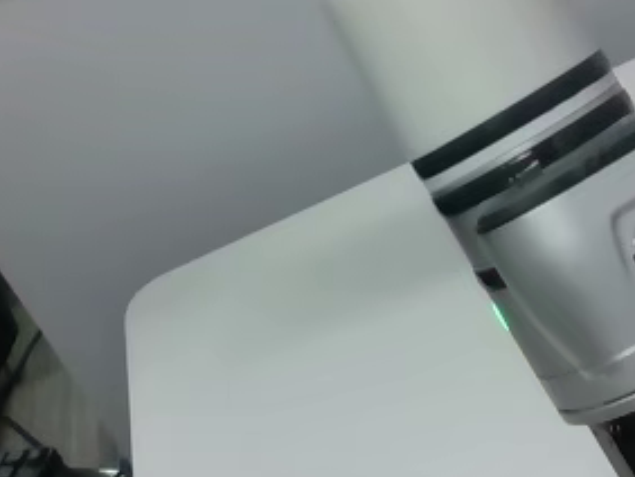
Query: Let me know the depth of the spot at (471,356).
Result: Approximately 0.637m.
Query: Where along the depth axis is the spot at (564,106), counting from the camera?
Result: Approximately 0.336m.
Query: What's the straight distance from the spot at (564,106) over to the spot at (395,194)?
Result: Approximately 0.442m.
Query: depth check: the spot at (329,475) vs the spot at (395,194), which is farther
Result: The spot at (395,194).
